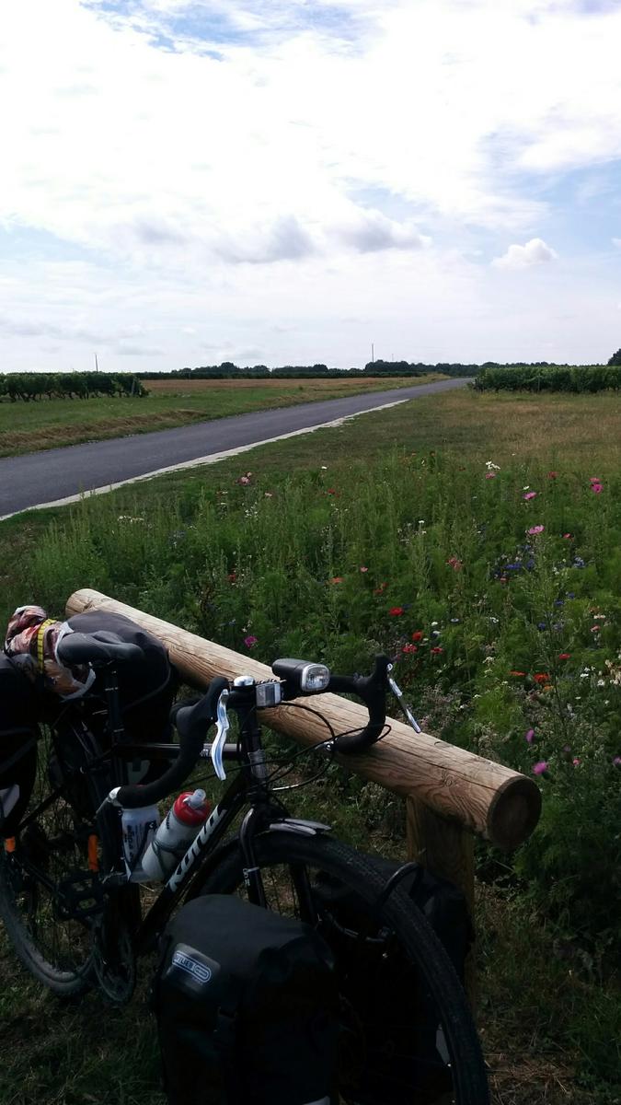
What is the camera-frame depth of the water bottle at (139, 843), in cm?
271.7
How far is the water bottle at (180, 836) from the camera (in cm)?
248.8
